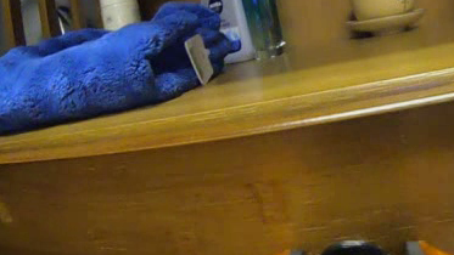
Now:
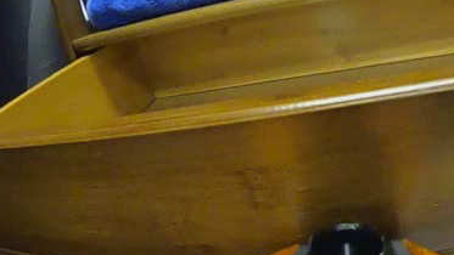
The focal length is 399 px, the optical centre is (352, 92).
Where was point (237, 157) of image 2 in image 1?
moved
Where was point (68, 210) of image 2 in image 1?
moved
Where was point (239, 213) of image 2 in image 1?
moved
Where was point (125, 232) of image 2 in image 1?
moved
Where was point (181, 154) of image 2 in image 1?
moved
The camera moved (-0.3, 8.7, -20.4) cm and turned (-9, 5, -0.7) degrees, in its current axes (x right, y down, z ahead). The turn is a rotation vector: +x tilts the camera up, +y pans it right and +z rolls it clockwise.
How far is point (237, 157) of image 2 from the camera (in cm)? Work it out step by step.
Match in image 1: it moved, so can't triangulate
Estimated depth ≈ 13.2 cm
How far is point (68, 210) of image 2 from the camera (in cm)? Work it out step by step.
Match in image 1: it moved, so can't triangulate
Estimated depth ≈ 14.2 cm
